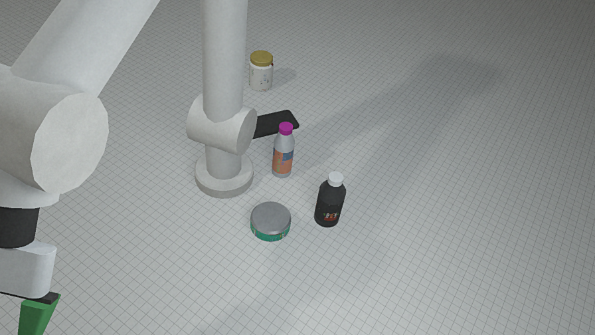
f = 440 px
the spot at (198,184) compared to the spot at (49,8), nearer: the spot at (198,184)
the bottle at (283,151) depth (from camera): 0.972 m
est. distance the bottle at (283,151) to the jar at (261,70): 0.322 m
camera range to the can at (270,221): 0.908 m
direct distance the can at (270,221)–the spot at (508,78): 0.976 m
the spot at (91,219) depth estimate: 0.912 m
which nearer the spot at (370,234) vs the jar at (261,70): the spot at (370,234)
